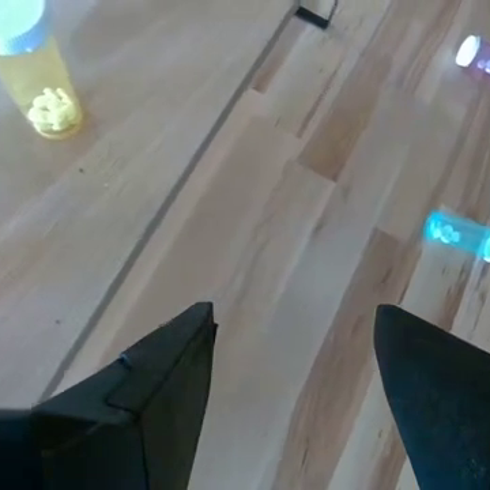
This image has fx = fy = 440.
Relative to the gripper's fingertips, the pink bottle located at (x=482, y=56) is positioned 196 millimetres to the right, 85 millimetres up and 355 millimetres forward.
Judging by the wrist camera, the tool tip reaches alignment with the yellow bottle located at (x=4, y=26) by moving up.
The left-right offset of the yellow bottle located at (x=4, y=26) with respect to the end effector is 87 millimetres to the left.
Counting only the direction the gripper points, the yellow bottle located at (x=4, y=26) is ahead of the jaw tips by 48 millimetres.
